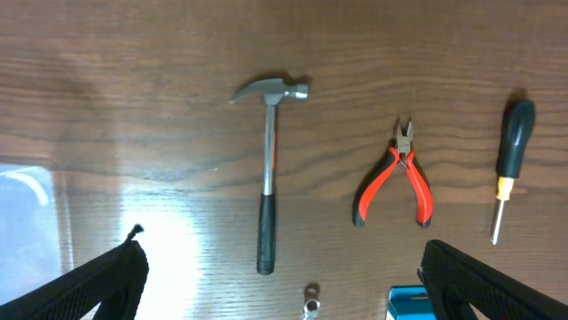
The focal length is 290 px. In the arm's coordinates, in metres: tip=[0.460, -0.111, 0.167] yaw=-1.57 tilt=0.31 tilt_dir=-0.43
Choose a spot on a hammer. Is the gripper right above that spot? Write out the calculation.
Hammer: pixel (268, 179)
Spot straight below the gripper: (257, 168)
Offset right in the picture ≈ 0.010 m
Offset up in the picture ≈ -0.010 m
Picture right, in the arm's axes = (cos(yaw), sin(yaw)) = (cos(-1.57), sin(-1.57)) = (0.001, -1.000)
Picture up, in the arm's axes = (-sin(yaw), cos(yaw)) = (1.000, 0.001)
Move = offset right * picture right + offset up * picture up = 0.010 * (0.001, -1.000) + (-0.010) * (1.000, 0.001) = (-0.010, -0.010) m
New position = tip + move = (0.460, -0.111) + (-0.010, -0.010) = (0.450, -0.121) m
Length of the move = sqrt((-0.010)^2 + (-0.010)^2) = 0.014 m
Lined up (within 0.02 m)? 0.014 < 0.02, so yes
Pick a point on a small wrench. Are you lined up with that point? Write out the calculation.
Small wrench: pixel (310, 306)
Spot straight below the gripper: (257, 168)
Offset right in the picture ≈ 0.054 m
Offset up in the picture ≈ -0.149 m
Picture right, in the arm's axes = (cos(yaw), sin(yaw)) = (cos(-1.57), sin(-1.57)) = (0.001, -1.000)
Picture up, in the arm's axes = (-sin(yaw), cos(yaw)) = (1.000, 0.001)
Move = offset right * picture right + offset up * picture up = 0.054 * (0.001, -1.000) + (-0.149) * (1.000, 0.001) = (-0.149, -0.054) m
New position = tip + move = (0.460, -0.111) + (-0.149, -0.054) = (0.311, -0.165) m
Length of the move = sqrt((-0.149)^2 + (-0.054)^2) = 0.158 m
Lined up (within 0.02 m)? 0.158 >= 0.02, so no
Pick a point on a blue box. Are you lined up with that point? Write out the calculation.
Blue box: pixel (408, 305)
Spot straight below the gripper: (257, 168)
Offset right in the picture ≈ 0.158 m
Offset up in the picture ≈ -0.150 m
Picture right, in the arm's axes = (cos(yaw), sin(yaw)) = (cos(-1.57), sin(-1.57)) = (0.001, -1.000)
Picture up, in the arm's axes = (-sin(yaw), cos(yaw)) = (1.000, 0.001)
Move = offset right * picture right + offset up * picture up = 0.158 * (0.001, -1.000) + (-0.150) * (1.000, 0.001) = (-0.150, -0.158) m
New position = tip + move = (0.460, -0.111) + (-0.150, -0.158) = (0.310, -0.269) m
Length of the move = sqrt((-0.150)^2 + (-0.158)^2) = 0.218 m
Lined up (within 0.02 m)? 0.218 >= 0.02, so no
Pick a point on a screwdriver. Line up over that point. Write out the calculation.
Screwdriver: pixel (510, 160)
Spot straight below the gripper: (257, 168)
Offset right in the picture ≈ 0.246 m
Offset up in the picture ≈ 0.006 m
Picture right, in the arm's axes = (cos(yaw), sin(yaw)) = (cos(-1.57), sin(-1.57)) = (0.001, -1.000)
Picture up, in the arm's axes = (-sin(yaw), cos(yaw)) = (1.000, 0.001)
Move = offset right * picture right + offset up * picture up = 0.246 * (0.001, -1.000) + 0.006 * (1.000, 0.001) = (0.006, -0.246) m
New position = tip + move = (0.460, -0.111) + (0.006, -0.246) = (0.466, -0.357) m
Length of the move = sqrt(0.006^2 + (-0.246)^2) = 0.246 m
Lined up already (within 0.02 m)? 0.246 >= 0.02, so no
